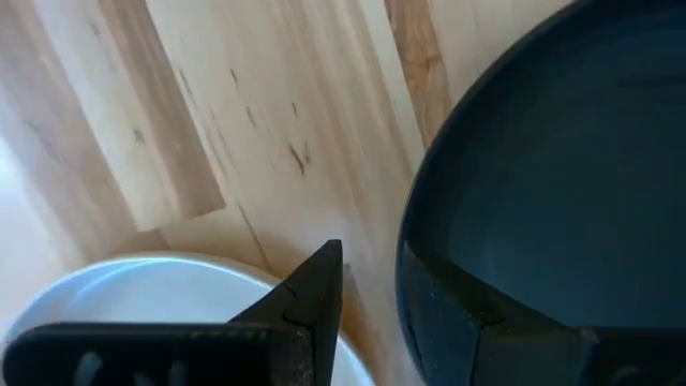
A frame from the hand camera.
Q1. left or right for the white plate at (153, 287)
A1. Left.

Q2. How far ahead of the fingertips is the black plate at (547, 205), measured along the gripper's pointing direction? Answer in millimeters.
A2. 31 millimeters.

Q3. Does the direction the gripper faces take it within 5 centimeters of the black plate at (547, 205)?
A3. Nope.

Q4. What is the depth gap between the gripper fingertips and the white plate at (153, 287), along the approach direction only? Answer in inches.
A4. 1.5 inches.

